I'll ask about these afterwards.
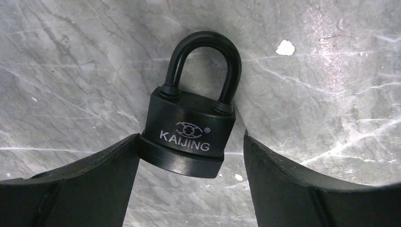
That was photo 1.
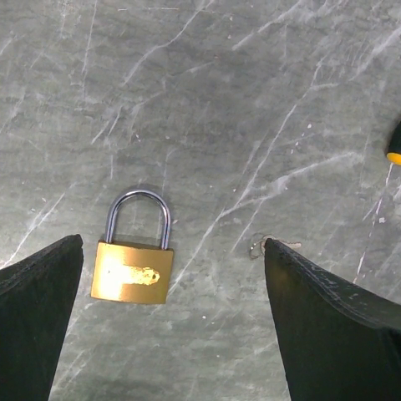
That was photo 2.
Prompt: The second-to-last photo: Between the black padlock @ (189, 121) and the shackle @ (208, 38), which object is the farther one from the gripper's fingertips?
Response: the shackle

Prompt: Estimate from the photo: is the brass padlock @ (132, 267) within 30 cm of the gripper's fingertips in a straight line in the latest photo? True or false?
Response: true

